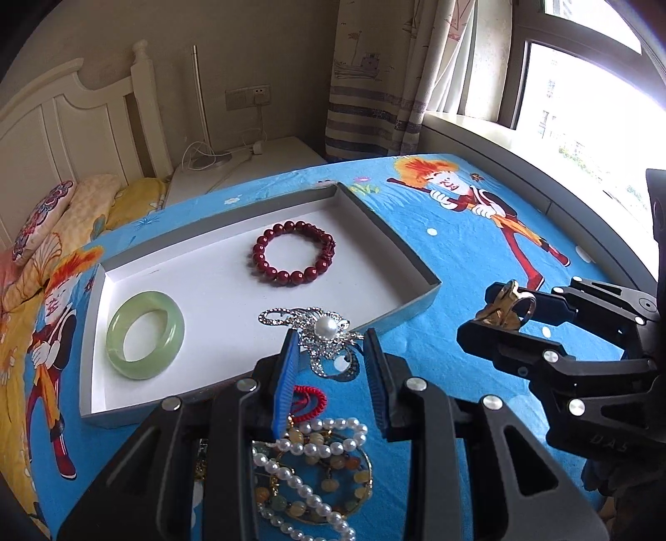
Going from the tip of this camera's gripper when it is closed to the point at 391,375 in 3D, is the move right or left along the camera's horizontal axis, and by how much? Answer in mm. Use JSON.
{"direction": "right", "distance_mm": 21}

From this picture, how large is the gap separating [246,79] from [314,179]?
2.519ft

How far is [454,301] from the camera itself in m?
0.21

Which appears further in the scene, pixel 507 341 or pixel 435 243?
pixel 435 243

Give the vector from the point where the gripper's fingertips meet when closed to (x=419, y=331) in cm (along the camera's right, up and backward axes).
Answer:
(6.9, -1.1, -5.9)

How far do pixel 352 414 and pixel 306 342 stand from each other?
0.230 ft

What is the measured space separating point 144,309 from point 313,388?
15.8 centimetres

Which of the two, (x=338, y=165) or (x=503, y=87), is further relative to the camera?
(x=503, y=87)

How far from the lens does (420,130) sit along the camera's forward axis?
0.58 metres

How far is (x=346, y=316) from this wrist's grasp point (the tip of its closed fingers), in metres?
0.07

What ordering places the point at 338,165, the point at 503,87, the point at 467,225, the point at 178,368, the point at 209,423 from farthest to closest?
1. the point at 503,87
2. the point at 338,165
3. the point at 467,225
4. the point at 178,368
5. the point at 209,423

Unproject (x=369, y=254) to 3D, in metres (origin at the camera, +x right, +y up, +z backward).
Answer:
(0.036, 0.019, -0.243)

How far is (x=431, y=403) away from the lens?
67mm

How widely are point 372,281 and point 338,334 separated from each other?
11.0 cm

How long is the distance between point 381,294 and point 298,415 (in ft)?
0.39

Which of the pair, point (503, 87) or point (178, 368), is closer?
point (178, 368)

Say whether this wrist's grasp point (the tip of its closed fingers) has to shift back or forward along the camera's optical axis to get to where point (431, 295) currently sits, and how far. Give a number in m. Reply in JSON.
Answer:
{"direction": "forward", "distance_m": 0.050}

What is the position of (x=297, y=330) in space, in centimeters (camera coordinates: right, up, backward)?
(-1.7, -2.7, -12.0)

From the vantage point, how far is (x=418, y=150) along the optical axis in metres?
0.61

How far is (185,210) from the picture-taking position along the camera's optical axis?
0.30m

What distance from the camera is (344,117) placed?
702mm

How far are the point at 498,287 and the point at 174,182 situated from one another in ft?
3.03

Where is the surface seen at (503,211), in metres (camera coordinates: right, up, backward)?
(0.264, 0.097, -0.322)

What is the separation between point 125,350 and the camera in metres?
0.16

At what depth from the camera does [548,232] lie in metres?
0.30

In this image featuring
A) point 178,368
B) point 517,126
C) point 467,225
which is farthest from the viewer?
point 517,126

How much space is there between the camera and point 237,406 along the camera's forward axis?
0.07 meters
